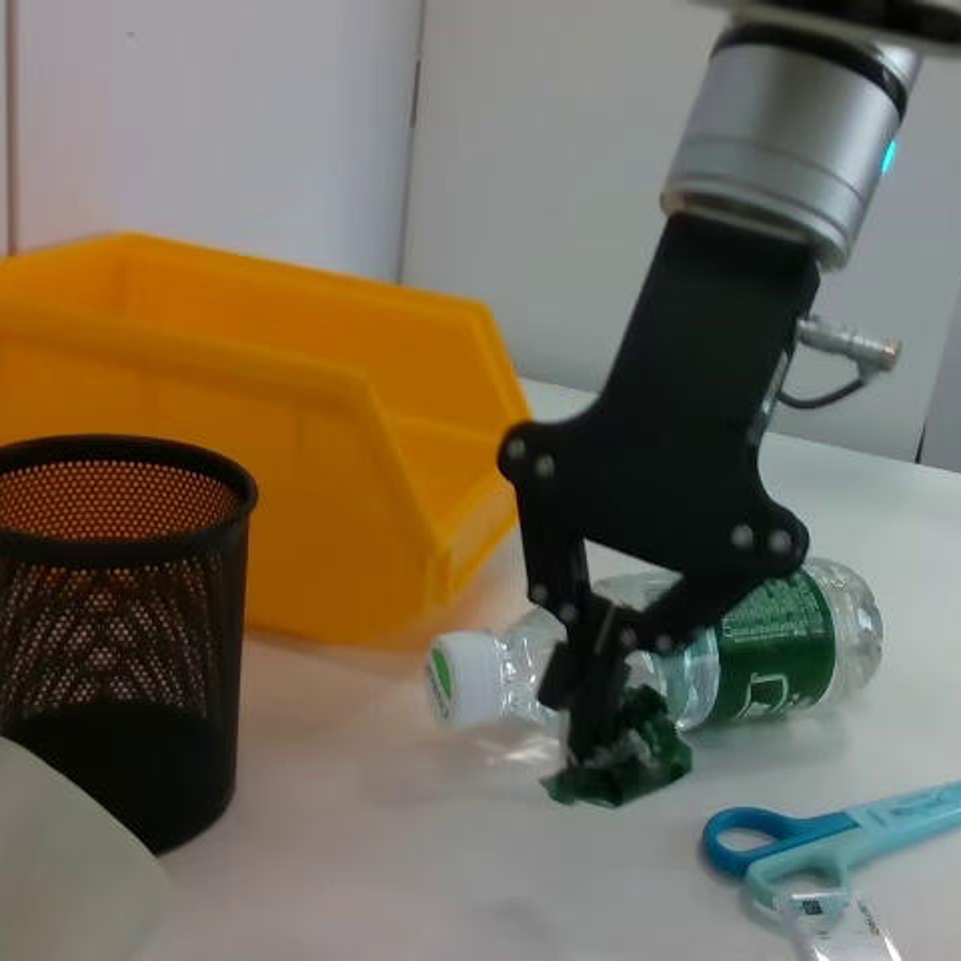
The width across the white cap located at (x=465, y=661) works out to 1.0 inches.
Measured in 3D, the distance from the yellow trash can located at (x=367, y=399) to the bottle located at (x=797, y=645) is 7.2 inches.
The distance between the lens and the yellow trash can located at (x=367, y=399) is 17.2 inches.
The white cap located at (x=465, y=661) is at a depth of 16.1 inches.
